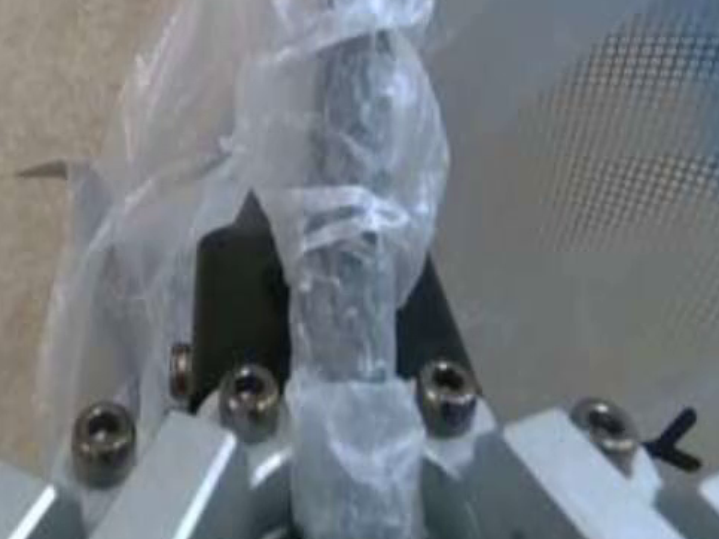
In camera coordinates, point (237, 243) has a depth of 0.122 m.
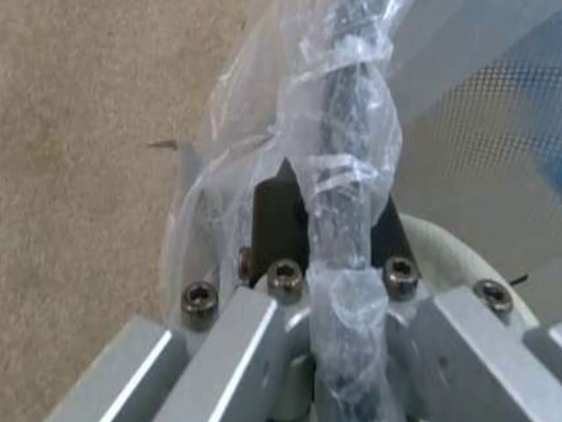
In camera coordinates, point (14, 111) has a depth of 0.389 m.
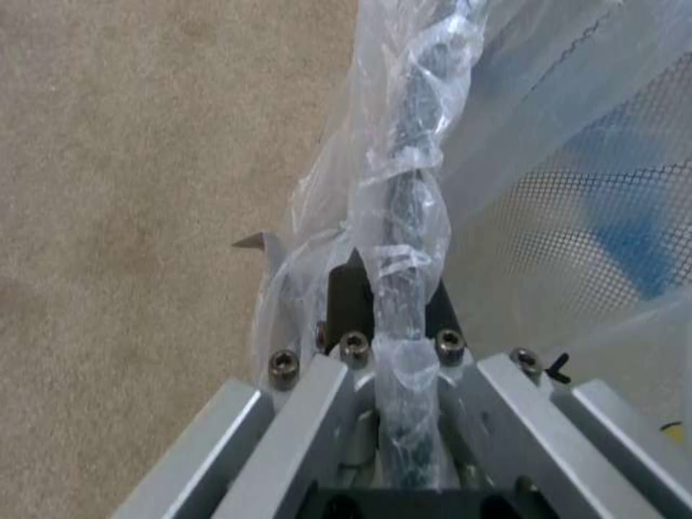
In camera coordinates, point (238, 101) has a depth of 0.491 m.
